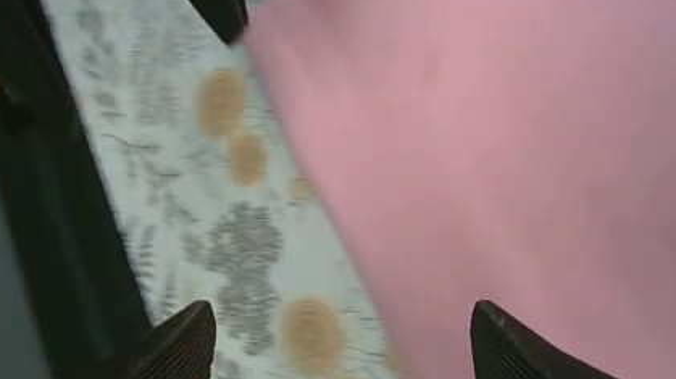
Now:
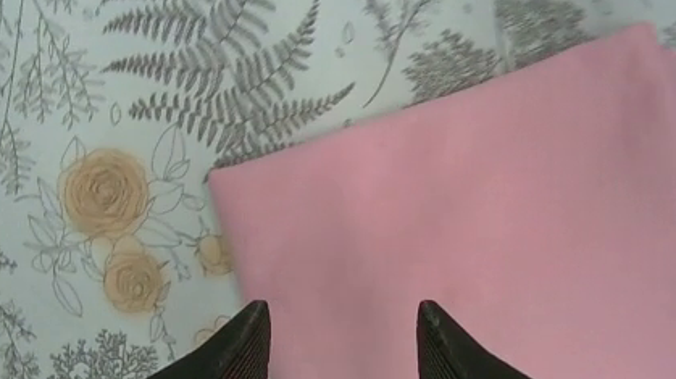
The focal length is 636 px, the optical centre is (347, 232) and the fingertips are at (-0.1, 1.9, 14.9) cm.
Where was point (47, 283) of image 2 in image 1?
[199, 178]
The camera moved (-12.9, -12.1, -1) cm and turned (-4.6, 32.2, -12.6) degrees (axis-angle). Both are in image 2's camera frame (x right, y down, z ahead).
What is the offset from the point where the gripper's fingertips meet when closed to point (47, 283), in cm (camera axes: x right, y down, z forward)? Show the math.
Same point in image 1: (199, 178)
Lens distortion: small
Without the rotation = (199, 178) rotated by (4.6, -32.2, 12.6) degrees = (-266, 1)
Disparity in x = -266 - 47 = -313 px
Pixels from centre = -266 - 347 = -613 px
Depth = (focal length × move right - pixels from centre × move ahead) / disparity = (636 × (-12.9) - (-613) × (-1)) / (-313) = (-8204.4 - 613) / (-313) = -8817.4 / (-313) = 28.2 cm
Right of the camera ≈ -13.4 cm
Down from the camera ≈ 2.2 cm
Offset = (right, down, depth) - fingertips = (-13.4, 2.2, 28.2) - (-0.1, 1.9, 14.9) = (-13.3, 0.3, 13.3) cm
Between the fingers? no
